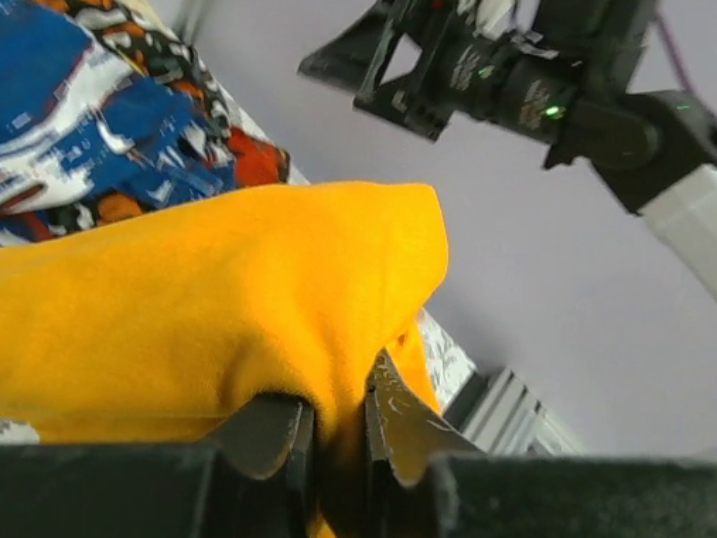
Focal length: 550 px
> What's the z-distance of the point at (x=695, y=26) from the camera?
The camera is 56.2 centimetres from the point at (x=695, y=26).
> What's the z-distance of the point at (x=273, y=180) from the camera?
The camera is 78.3 centimetres from the point at (x=273, y=180).
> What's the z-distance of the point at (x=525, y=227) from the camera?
The camera is 73.2 centimetres from the point at (x=525, y=227).
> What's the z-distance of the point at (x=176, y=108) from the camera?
The camera is 54.0 centimetres from the point at (x=176, y=108).
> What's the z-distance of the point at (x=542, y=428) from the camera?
The camera is 81.0 centimetres from the point at (x=542, y=428).
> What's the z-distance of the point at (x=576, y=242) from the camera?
The camera is 70.5 centimetres from the point at (x=576, y=242).
